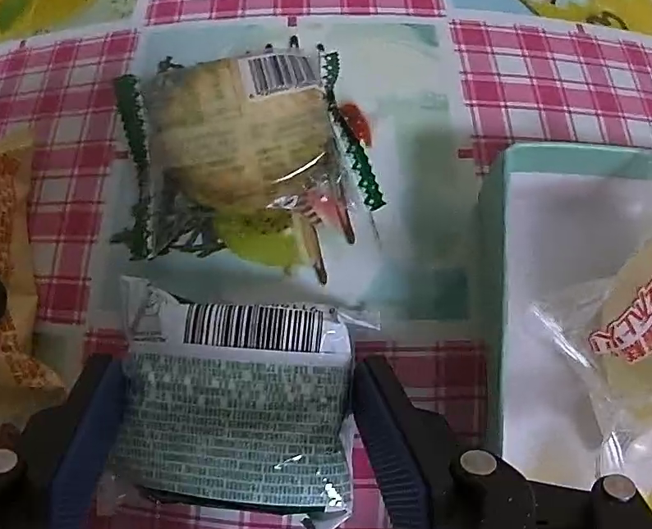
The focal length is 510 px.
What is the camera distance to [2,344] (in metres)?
0.112

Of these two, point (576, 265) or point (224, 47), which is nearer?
point (576, 265)

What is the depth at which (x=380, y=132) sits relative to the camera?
0.538 feet

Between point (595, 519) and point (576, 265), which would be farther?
point (576, 265)

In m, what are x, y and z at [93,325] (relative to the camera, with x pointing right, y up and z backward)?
(-0.071, -0.020, -0.143)

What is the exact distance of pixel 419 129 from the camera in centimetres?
16.5

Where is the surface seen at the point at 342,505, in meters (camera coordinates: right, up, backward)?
(0.006, -0.056, -0.108)

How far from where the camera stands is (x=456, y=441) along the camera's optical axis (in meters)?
0.087

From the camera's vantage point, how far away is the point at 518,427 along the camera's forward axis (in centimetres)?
13.1

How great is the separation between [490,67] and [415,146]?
48mm

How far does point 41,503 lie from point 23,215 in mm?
111

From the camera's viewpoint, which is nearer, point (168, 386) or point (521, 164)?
point (168, 386)

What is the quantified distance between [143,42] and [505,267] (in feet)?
0.516

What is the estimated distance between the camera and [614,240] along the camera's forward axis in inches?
5.79

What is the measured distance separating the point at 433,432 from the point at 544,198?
0.087 m

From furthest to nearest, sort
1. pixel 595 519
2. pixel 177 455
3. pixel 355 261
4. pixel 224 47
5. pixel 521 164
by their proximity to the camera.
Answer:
pixel 224 47 > pixel 355 261 > pixel 521 164 > pixel 177 455 > pixel 595 519

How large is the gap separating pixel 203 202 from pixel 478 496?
0.343 feet

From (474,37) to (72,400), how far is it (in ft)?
0.591

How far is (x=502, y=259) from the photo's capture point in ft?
0.390

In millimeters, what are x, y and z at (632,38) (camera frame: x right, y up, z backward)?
(141, 94, -178)

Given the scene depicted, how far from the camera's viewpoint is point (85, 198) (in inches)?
6.17

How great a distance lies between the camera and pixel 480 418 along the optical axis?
13.7 centimetres

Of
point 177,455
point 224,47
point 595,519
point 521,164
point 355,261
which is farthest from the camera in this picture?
point 224,47
